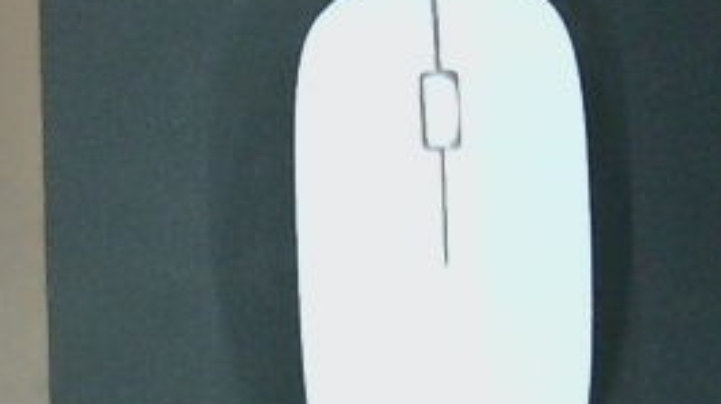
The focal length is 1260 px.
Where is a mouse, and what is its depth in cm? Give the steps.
Location: (443, 153)
Edges: (295, 252), (591, 241)
Apparent size = √((591 - 295)² + (252 - 241)²) = 296 px
Real size ≈ 5.9 cm
Depth = focal length · real size / apparent size = 1260 · 5.9 / 296 = 25.1 cm
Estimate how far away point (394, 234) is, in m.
0.251
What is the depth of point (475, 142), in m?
0.249
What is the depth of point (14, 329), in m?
0.272
